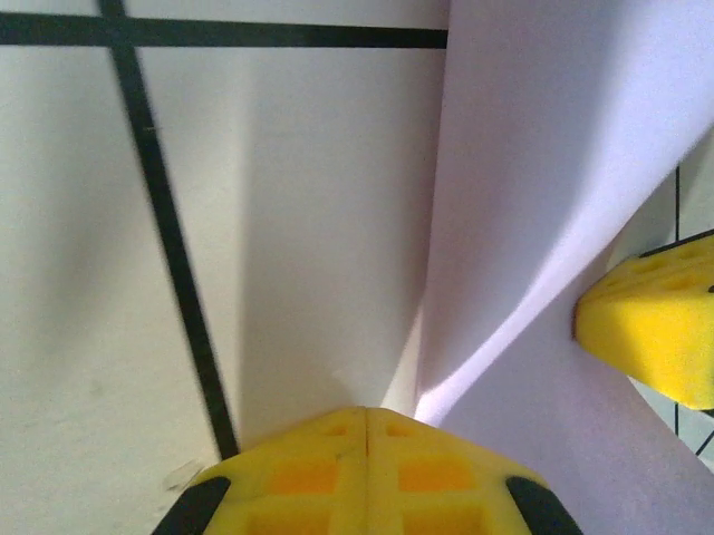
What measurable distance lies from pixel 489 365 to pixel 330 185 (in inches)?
2.68

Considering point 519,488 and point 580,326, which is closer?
point 519,488

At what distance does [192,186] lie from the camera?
7.1cm

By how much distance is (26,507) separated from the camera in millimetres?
62

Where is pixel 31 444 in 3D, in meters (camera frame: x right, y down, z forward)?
(-0.046, 0.025, 0.062)

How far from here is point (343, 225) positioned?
0.290ft

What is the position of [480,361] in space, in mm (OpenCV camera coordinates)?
(33, 24, 117)

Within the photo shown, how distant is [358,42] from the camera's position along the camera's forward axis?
8.6 cm

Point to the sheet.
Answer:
(558, 167)

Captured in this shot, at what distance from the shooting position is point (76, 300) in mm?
63

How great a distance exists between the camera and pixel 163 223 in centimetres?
6.9

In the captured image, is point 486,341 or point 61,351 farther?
point 486,341

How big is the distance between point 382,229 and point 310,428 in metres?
0.042

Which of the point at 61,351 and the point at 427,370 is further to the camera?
the point at 427,370

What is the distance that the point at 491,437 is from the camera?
123 mm

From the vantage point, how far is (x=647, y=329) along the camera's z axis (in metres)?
0.124

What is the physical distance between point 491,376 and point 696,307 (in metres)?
0.056

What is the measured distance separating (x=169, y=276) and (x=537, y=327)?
106mm
